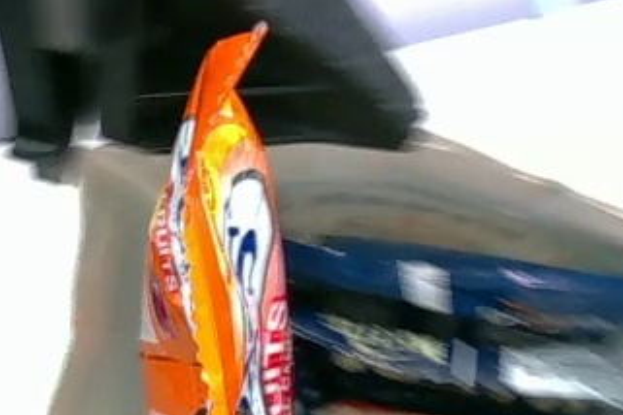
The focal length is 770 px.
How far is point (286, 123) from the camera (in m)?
0.200
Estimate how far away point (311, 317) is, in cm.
29.3
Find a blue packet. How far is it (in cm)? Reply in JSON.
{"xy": [513, 295], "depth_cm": 27.1}
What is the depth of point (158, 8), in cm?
15.7
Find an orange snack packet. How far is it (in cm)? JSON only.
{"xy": [214, 330], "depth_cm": 12.4}
